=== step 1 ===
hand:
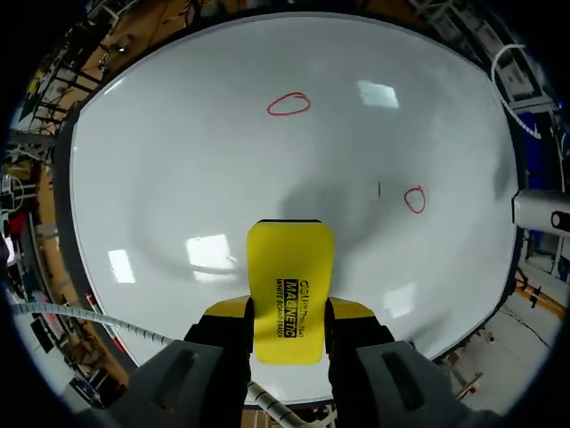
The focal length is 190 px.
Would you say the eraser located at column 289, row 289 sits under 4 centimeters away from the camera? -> no
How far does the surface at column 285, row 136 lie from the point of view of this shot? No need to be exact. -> Close to 15 centimeters.
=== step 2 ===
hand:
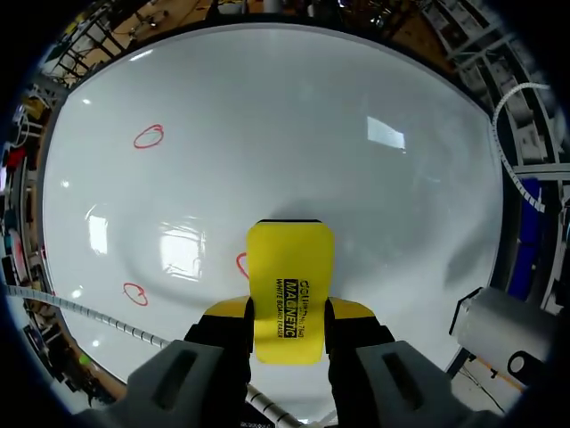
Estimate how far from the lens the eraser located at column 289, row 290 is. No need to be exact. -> That's 9 centimeters.
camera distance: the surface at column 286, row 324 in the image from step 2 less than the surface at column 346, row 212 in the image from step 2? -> yes
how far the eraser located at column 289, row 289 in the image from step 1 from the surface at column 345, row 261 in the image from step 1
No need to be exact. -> Approximately 9 centimeters.
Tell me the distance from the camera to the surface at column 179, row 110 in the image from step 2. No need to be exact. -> Approximately 13 centimeters.
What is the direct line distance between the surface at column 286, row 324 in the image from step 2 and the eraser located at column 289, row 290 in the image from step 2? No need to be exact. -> 2 centimeters
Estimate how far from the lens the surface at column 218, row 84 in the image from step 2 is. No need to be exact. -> Somewhere near 13 centimeters.
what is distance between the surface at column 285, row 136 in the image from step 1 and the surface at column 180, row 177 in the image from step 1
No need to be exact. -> approx 11 centimeters
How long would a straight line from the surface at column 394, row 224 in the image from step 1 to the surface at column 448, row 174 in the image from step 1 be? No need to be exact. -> It comes to 11 centimeters.
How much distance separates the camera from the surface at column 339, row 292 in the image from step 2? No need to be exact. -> It's 15 centimeters away.
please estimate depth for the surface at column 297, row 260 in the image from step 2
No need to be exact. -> It's about 9 centimeters away.
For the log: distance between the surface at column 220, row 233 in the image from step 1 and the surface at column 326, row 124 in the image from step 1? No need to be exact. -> 14 centimeters
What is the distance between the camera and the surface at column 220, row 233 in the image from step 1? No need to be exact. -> About 16 centimeters from the camera.
